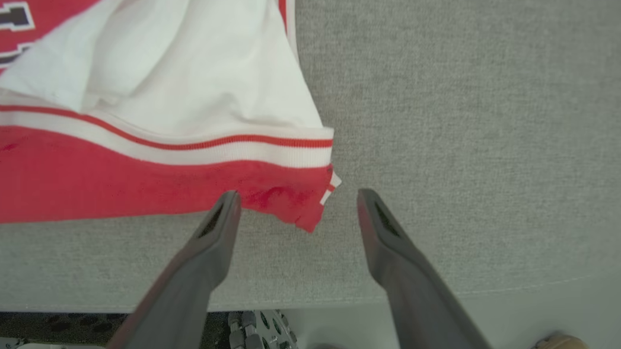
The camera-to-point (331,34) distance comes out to 145mm.
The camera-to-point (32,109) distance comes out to 112mm.
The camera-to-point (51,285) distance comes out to 151mm.
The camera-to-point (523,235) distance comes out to 187mm.
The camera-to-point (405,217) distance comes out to 169mm.
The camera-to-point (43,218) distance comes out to 132mm.
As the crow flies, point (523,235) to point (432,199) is 68mm.
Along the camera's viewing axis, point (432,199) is 169mm out.
